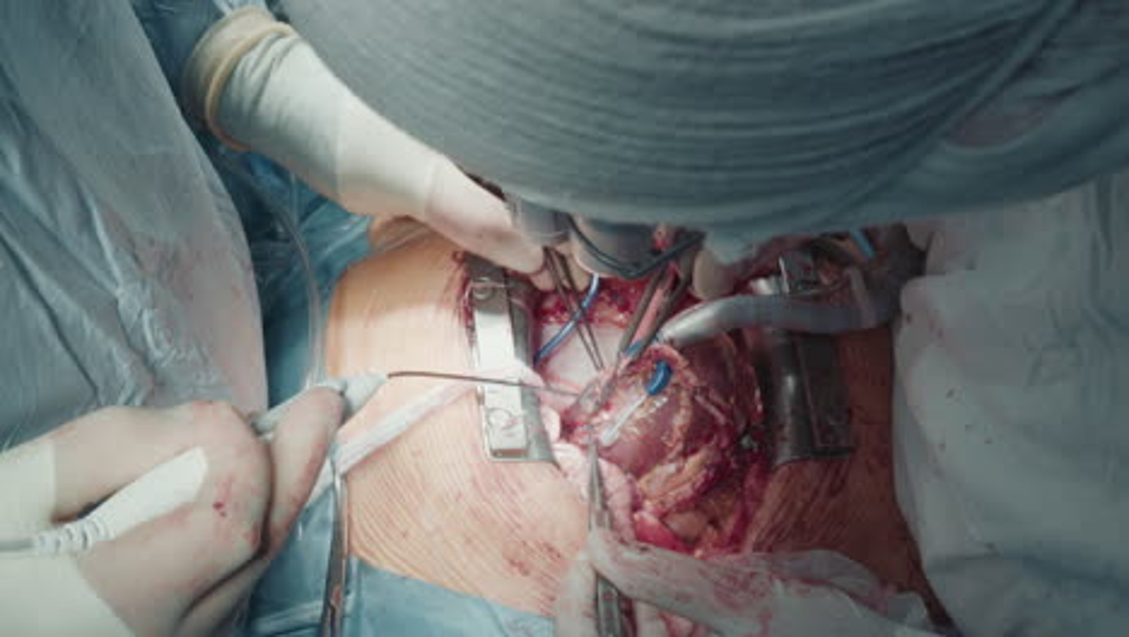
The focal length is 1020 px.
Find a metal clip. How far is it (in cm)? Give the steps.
Position in the image: (498, 353)
Opposite edges: (490, 264), (519, 459)
Size in pixels = √((519 − 490)² + (459 − 264)²) = 197 px
Physical size ≈ 8.9 cm
Distance from the camera = focal length × physical size ÷ size in pixels = 1020 × 8.9 ÷ 197 = 46.1 cm
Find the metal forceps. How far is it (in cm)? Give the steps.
Position in the image: (662, 307)
Opposite edges: (592, 411), (688, 254)
Size in pixels = √((688 − 592)² + (411 − 254)²) = 184 px
Physical size ≈ 8.6 cm
Distance from the camera = focal length × physical size ÷ size in pixels = 1020 × 8.6 ÷ 184 = 47.7 cm
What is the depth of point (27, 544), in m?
0.268
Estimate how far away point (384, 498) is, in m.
0.420
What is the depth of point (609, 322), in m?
0.495
